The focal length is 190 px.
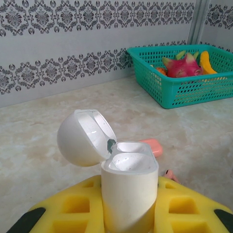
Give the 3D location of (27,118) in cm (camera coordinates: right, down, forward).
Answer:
(-21.1, 0.4, 46.9)

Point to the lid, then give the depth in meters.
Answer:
(85, 137), 0.079 meters

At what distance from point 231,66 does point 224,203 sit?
493 mm

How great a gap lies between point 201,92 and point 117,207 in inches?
20.09

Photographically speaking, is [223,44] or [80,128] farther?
[223,44]

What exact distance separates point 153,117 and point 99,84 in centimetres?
23.7

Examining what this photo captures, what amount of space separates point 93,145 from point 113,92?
520 millimetres

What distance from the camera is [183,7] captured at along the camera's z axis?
675 mm

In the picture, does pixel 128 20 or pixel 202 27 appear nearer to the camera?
pixel 128 20

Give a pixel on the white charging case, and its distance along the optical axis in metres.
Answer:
(128, 188), 0.062 metres

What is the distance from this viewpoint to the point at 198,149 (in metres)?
0.392

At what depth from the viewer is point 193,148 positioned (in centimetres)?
39.4

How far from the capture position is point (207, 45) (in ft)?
2.300

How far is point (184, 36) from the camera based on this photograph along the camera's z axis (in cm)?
75.3

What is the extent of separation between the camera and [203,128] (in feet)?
1.482

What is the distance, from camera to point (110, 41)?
0.584 m

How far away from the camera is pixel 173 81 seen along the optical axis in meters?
0.425

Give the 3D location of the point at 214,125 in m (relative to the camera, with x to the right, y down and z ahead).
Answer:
(0.246, 0.023, 0.464)

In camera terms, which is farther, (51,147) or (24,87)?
(24,87)
